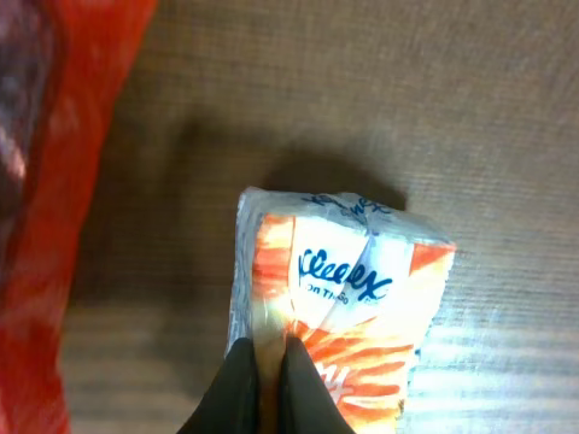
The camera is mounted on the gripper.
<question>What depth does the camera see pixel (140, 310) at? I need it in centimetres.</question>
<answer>10.4 cm.</answer>
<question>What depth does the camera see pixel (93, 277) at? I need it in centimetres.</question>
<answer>9.9 cm.</answer>
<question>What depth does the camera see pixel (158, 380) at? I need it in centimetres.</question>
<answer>11.1 cm.</answer>
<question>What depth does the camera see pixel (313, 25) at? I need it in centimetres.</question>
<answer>9.5 cm.</answer>
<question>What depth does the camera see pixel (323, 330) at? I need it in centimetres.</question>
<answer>8.4 cm.</answer>
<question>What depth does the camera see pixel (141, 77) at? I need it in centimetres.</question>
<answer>8.9 cm.</answer>
